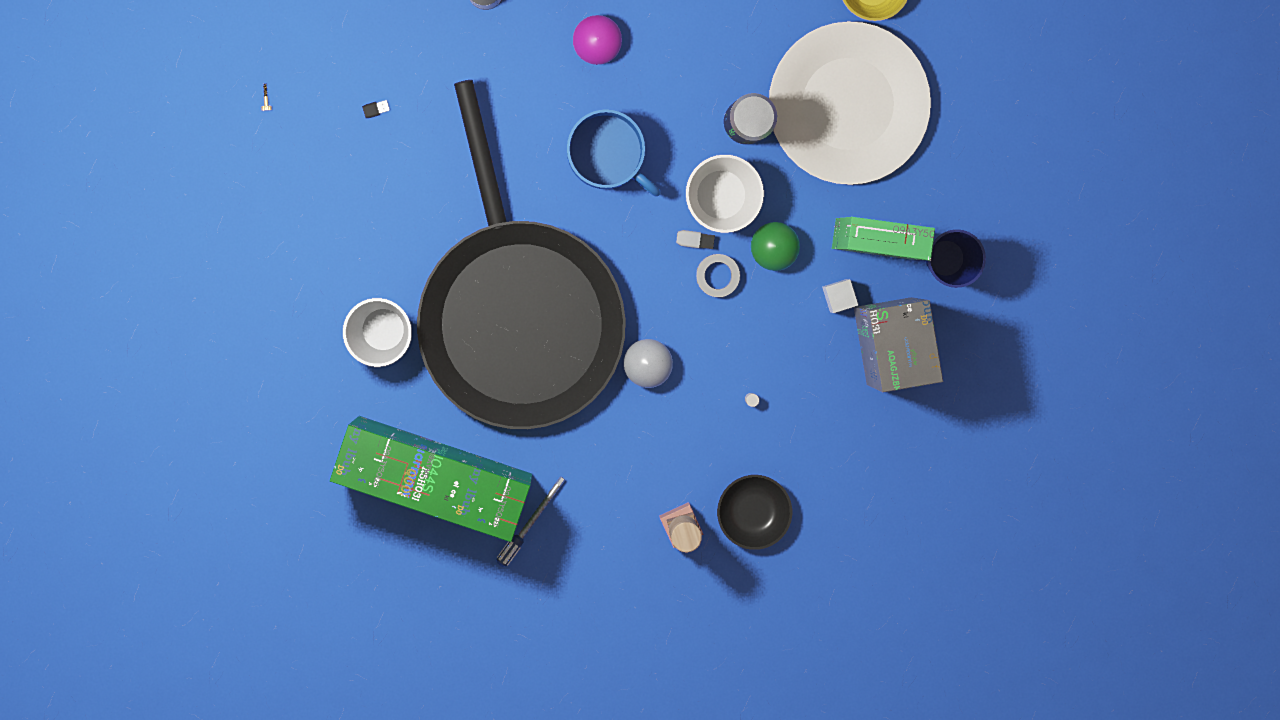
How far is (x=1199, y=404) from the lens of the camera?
3.248 meters

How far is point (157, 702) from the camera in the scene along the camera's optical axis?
10.598ft

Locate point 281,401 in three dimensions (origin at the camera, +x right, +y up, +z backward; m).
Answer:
(-0.417, -0.048, -3.219)

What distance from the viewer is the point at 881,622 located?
10.658 feet

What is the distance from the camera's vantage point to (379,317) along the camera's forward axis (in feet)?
10.545

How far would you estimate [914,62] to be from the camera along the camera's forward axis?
3201 mm

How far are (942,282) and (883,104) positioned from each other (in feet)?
0.761

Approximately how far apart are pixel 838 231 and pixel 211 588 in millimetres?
839

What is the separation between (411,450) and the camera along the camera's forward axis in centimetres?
306.0

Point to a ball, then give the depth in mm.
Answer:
(597,39), 3154 mm

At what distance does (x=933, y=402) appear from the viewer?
3.239 meters

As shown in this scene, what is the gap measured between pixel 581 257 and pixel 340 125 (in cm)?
31.9

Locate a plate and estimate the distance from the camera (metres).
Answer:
(850, 102), 3.218 metres

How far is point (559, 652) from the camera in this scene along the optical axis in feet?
10.630

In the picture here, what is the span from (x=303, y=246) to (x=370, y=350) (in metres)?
0.147

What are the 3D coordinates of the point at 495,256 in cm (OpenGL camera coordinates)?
(-16.8, 12.0, -321.5)
